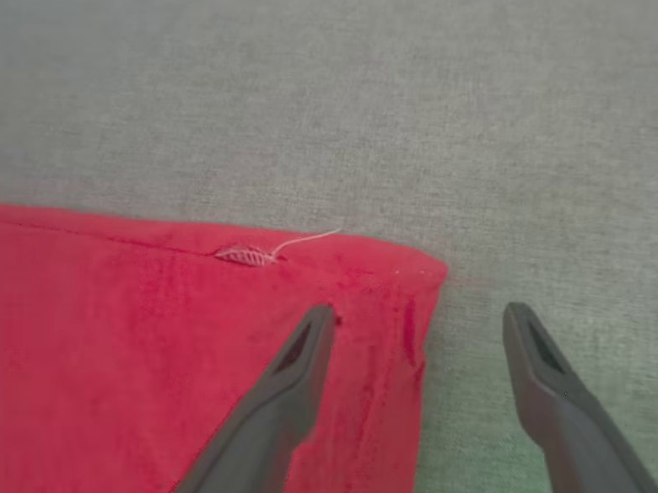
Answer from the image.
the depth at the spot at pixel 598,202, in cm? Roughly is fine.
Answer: about 15 centimetres
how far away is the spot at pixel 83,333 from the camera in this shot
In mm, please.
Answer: about 171 millimetres
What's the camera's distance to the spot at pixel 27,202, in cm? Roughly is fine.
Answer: about 22 centimetres
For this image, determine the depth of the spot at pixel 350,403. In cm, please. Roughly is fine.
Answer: about 13 centimetres
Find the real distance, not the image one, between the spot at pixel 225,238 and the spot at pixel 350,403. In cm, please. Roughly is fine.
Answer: about 8 centimetres
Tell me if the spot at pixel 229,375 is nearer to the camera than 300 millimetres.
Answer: yes
